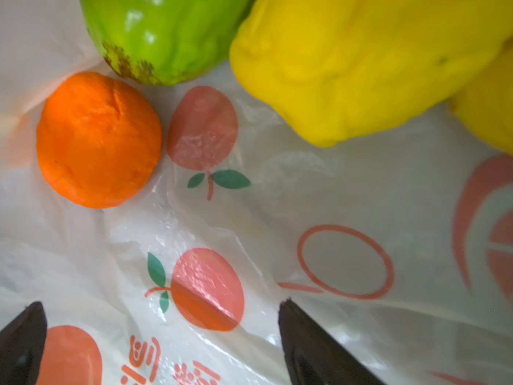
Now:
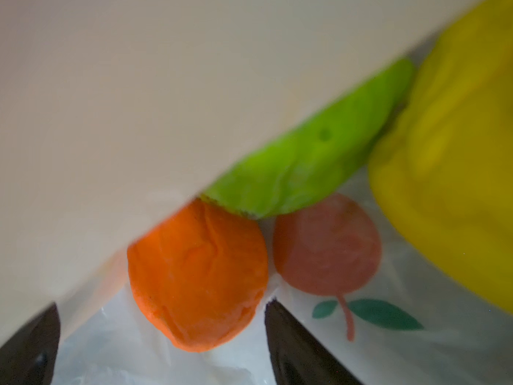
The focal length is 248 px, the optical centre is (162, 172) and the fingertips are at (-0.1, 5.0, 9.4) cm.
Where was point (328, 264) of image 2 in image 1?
[202, 144]
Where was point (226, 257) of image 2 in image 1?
[126, 121]
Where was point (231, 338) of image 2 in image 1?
[123, 200]
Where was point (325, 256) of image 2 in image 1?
[200, 139]
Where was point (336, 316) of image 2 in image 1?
[203, 184]
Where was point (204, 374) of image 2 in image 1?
[99, 249]
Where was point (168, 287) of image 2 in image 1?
[73, 146]
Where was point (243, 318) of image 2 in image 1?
[134, 180]
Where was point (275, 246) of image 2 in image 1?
[169, 133]
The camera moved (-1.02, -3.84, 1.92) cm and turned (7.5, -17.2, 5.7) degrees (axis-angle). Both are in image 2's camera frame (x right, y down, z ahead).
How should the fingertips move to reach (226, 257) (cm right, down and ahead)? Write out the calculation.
In image 1: (126, 121)
Lens distortion: small, but non-square pixels can throw off triangulation
Estimated depth ~ 9.7 cm
Right of the camera ~ 2.5 cm
Down from the camera ~ 3.1 cm
Offset = (right, down, depth) - fingertips = (2.5, 3.1, 9.7) - (-0.1, 5.0, 9.4) = (2.6, -1.9, 0.3) cm
Between the fingers? maybe
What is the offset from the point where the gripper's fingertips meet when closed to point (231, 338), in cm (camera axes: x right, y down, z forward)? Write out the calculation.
In image 1: (123, 200)
Lens distortion: small
Corrected for the turn = (123, 200) rotated by (-7.5, 17.2, -5.7) degrees = (203, 234)
Parallax in y = 234 - 338 = -104 px
Pixels from centre = 234 - 172 = 62 px
Depth = (focal length * move down - pixels from centre * move ahead) / parallax = (248 * (-3.84) - 62 * 1.92) / (-104) = (-952.32 - 119.04) / (-104) = -1071.36 / (-104) = 10.3 cm
Right of the camera ~ 2.9 cm
Down from the camera ~ 6.4 cm
Offset = (right, down, depth) - fingertips = (2.9, 6.4, 10.3) - (-0.1, 5.0, 9.4) = (3.0, 1.4, 0.9) cm
Between the fingers? maybe
